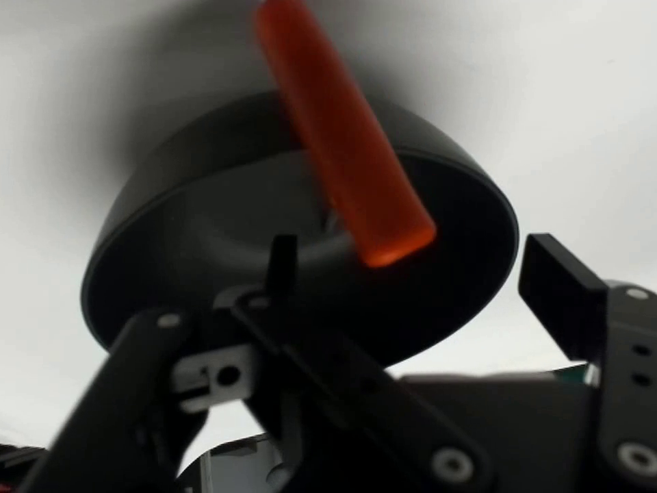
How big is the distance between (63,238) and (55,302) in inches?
2.27

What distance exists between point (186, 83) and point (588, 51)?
0.537 ft

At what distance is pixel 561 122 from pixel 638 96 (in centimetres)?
3.5

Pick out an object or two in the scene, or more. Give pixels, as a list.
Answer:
- stick (347, 137)

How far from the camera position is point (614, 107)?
23.6 cm

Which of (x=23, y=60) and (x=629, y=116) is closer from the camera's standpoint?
(x=23, y=60)

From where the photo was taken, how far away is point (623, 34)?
204 mm

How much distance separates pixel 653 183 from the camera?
0.944ft

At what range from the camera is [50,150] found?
20.2 cm

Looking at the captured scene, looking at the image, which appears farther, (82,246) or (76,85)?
(82,246)

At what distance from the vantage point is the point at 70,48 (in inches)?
6.73

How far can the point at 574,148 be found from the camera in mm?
254

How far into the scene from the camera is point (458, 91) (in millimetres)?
216

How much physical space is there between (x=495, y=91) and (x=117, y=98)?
0.154 metres

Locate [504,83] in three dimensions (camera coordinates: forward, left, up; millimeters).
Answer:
(215, -76, 70)

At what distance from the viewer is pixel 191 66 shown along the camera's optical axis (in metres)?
0.185

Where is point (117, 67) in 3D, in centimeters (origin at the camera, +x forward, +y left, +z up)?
(17.9, 7.5, 6.3)
